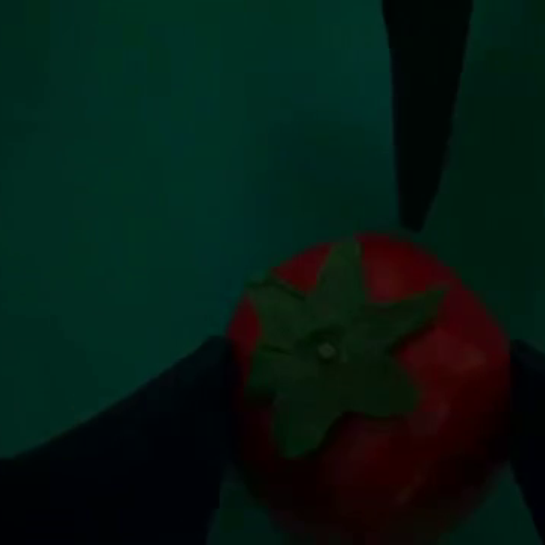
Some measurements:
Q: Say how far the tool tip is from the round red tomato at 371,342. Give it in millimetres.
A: 19 millimeters
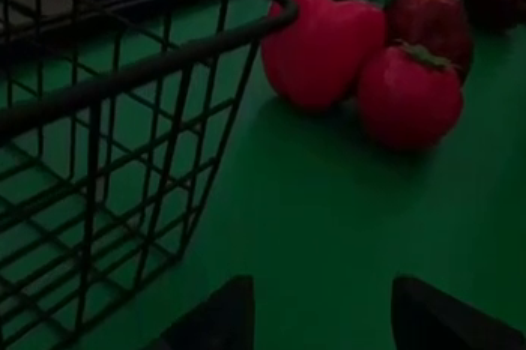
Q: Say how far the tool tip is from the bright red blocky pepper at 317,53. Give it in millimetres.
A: 229 millimeters
